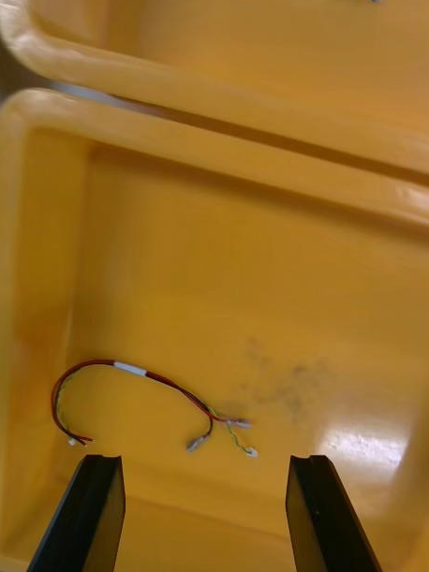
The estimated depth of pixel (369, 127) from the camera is 6 inches.
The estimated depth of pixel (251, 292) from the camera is 9 inches.
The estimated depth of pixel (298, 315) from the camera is 10 inches.
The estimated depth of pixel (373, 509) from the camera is 11 inches.
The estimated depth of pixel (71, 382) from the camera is 11 inches.
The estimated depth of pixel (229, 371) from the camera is 10 inches.
